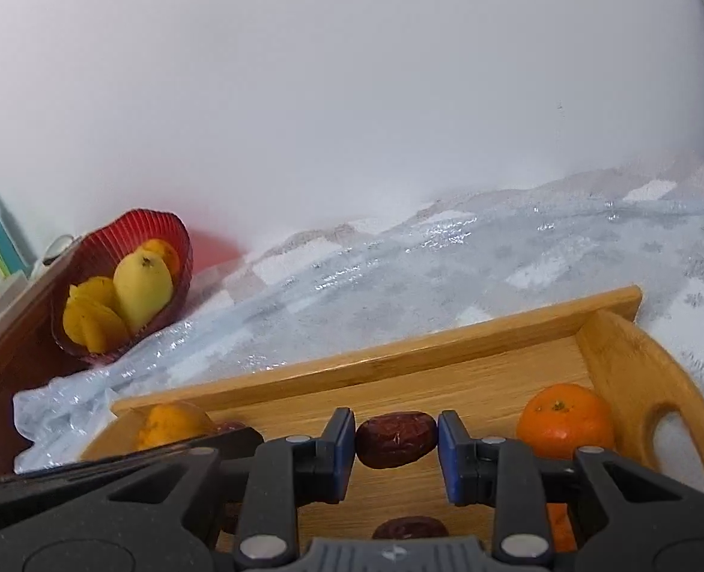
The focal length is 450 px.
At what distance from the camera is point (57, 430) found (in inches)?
15.08

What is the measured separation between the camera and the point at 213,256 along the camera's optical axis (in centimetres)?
65.8

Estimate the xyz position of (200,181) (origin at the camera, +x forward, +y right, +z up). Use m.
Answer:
(0.594, -0.214, 0.147)

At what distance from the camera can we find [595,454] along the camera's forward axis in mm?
81

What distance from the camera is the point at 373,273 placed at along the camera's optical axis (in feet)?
1.338

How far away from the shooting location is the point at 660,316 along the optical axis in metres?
0.227

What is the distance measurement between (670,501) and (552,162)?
0.529 meters

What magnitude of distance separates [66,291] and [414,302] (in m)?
0.483

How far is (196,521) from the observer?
6.9cm

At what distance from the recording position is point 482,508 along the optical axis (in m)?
0.172

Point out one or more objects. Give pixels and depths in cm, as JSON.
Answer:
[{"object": "mandarin", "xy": [567, 420], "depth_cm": 15.6}]

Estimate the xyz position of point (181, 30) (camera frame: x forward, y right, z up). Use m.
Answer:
(0.479, -0.225, 0.327)

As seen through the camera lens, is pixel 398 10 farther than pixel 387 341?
Yes

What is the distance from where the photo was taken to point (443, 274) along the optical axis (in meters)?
0.362

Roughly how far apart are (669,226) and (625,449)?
0.237 meters

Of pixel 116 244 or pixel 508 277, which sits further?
pixel 116 244

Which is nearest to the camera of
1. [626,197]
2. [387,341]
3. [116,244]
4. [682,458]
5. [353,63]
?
[682,458]

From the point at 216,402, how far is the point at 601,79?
53.0 cm
